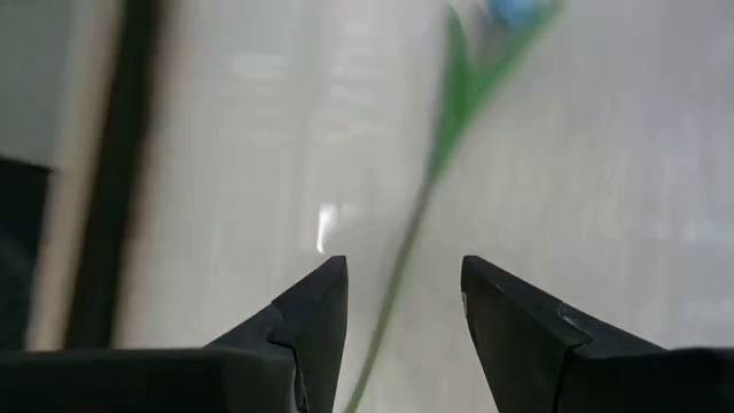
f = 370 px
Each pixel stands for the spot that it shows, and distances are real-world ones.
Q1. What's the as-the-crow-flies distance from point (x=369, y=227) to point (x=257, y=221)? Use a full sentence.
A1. From point (x=369, y=227) to point (x=257, y=221) it is 6.6 centimetres.

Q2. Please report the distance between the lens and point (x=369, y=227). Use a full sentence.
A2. The range from the camera to point (x=369, y=227) is 21.7 centimetres.

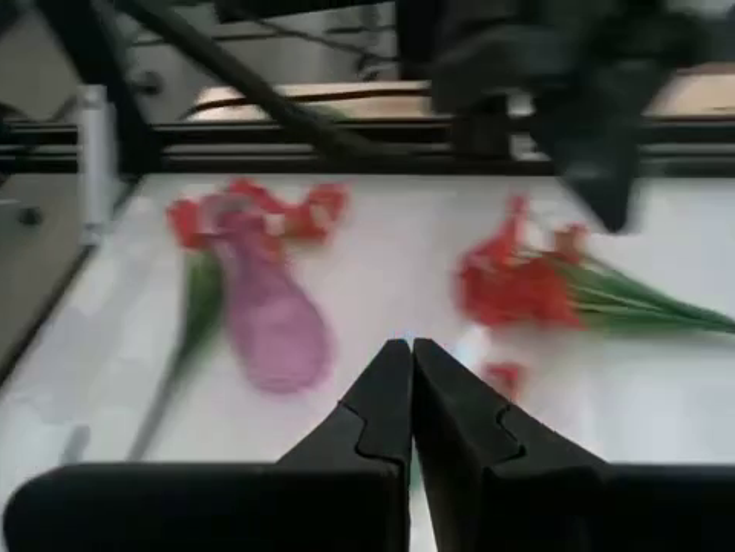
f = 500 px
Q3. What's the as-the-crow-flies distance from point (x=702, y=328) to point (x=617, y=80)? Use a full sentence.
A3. From point (x=702, y=328) to point (x=617, y=80) it is 22.1 centimetres.

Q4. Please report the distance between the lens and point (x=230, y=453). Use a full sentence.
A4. The range from the camera to point (x=230, y=453) is 32.9 centimetres.

